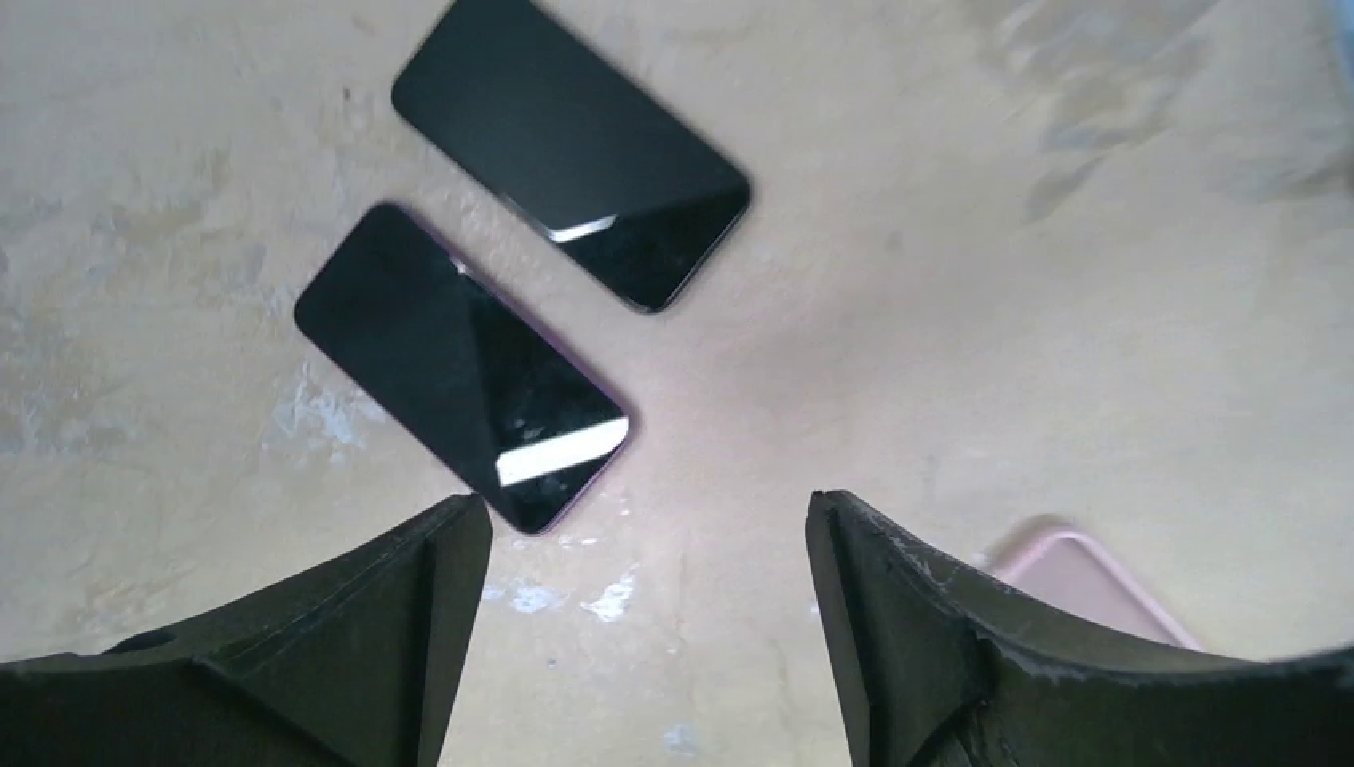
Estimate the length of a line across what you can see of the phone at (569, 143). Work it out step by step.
Real size: about 6.9 cm
Endpoints: (515, 211), (624, 77)
Size in the image = sqrt((624 - 515)^2 + (211 - 77)^2) = 173 px
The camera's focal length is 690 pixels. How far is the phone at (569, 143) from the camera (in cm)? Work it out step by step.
Distance = focal length * real size / size in the image = 690 * 6.9 / 173 = 27.5 cm
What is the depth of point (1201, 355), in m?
0.271
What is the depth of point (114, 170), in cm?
29.8
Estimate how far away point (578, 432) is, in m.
0.289
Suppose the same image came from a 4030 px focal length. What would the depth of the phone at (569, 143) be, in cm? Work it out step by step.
Distance = focal length * real size / size in the image = 4030 * 6.9 / 173 = 160.7 cm
